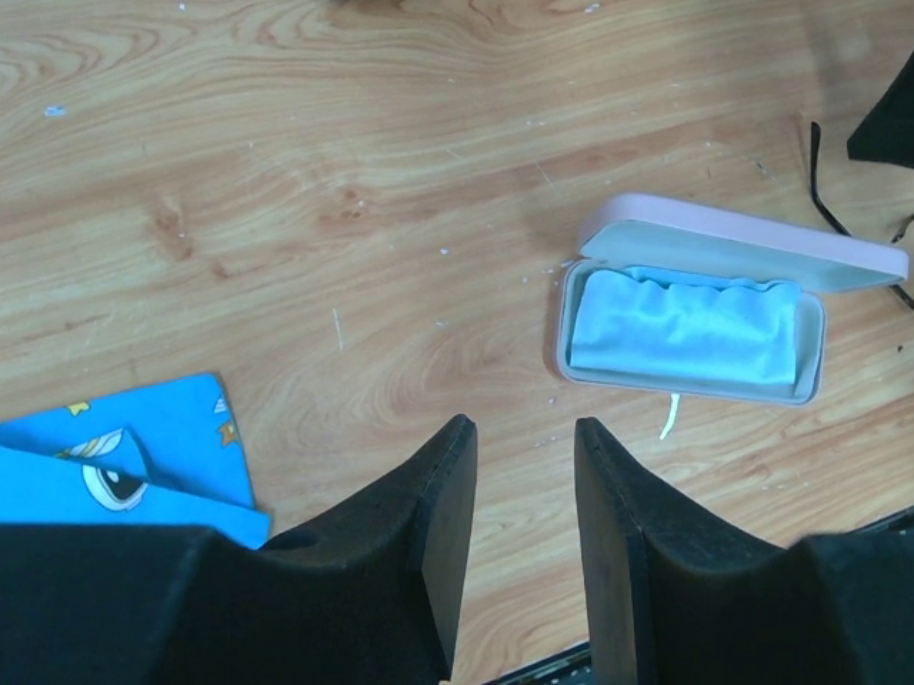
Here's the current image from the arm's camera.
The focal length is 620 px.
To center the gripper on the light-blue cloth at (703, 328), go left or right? For the light-blue cloth at (703, 328), it's right.
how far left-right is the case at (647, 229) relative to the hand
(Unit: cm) 5 centimetres right, more or less.
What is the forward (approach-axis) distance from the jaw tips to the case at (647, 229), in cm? Estimated 14 centimetres.
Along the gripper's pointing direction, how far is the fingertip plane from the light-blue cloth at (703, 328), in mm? Approx. 160 millimetres.
